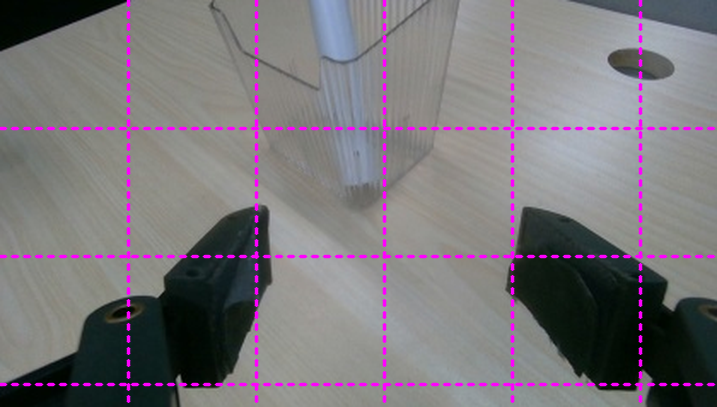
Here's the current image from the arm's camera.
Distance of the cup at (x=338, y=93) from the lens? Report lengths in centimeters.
~16.7 centimeters.
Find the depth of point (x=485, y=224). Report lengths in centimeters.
~22.5 centimeters.
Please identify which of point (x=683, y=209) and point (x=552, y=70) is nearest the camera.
Point (x=683, y=209).
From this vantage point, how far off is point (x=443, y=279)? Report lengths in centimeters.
~20.5 centimeters.
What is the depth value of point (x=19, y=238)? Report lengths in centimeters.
~24.5 centimeters.
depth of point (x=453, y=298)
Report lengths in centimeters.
~19.7 centimeters.
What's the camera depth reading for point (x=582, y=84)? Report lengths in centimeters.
~30.5 centimeters.
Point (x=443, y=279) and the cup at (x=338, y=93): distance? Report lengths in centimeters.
~11.3 centimeters.
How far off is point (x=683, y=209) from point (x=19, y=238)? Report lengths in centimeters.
~42.3 centimeters.
